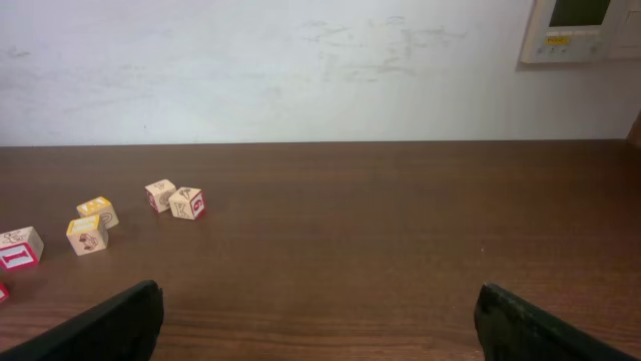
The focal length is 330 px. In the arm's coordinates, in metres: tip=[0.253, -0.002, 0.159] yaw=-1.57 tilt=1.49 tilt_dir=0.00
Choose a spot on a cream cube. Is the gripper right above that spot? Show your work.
Cream cube: pixel (161, 190)
Spot straight below the gripper: below the picture
Error right in the picture ≈ -0.213 m
Error up in the picture ≈ 0.301 m
Picture right, in the arm's axes = (cos(yaw), sin(yaw)) = (cos(-1.57), sin(-1.57)) = (0.001, -1.000)
Picture up, in the arm's axes = (-sin(yaw), cos(yaw)) = (1.000, 0.001)
Move = error right × picture right + error up × picture up = -0.213 × (0.001, -1.000) + 0.301 × (1.000, 0.001) = (0.301, 0.213) m
Target = tip + move = (0.253, -0.002) + (0.301, 0.213) = (0.554, 0.211) m
Distance to move = √(0.301² + 0.213²) = 0.369 m
Lined up (within 0.02 m)? 0.369 ≥ 0.02, so no
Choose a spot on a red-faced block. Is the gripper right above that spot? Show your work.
Red-faced block: pixel (21, 242)
Spot straight below the gripper: below the picture
Error right in the picture ≈ -0.320 m
Error up in the picture ≈ 0.198 m
Picture right, in the arm's axes = (cos(yaw), sin(yaw)) = (cos(-1.57), sin(-1.57)) = (0.001, -1.000)
Picture up, in the arm's axes = (-sin(yaw), cos(yaw)) = (1.000, 0.001)
Move = error right × picture right + error up × picture up = -0.320 × (0.001, -1.000) + 0.198 × (1.000, 0.001) = (0.198, 0.320) m
Target = tip + move = (0.253, -0.002) + (0.198, 0.320) = (0.451, 0.318) m
Distance to move = √(0.198² + 0.320²) = 0.376 m
Lined up (within 0.02 m)? 0.376 ≥ 0.02, so no
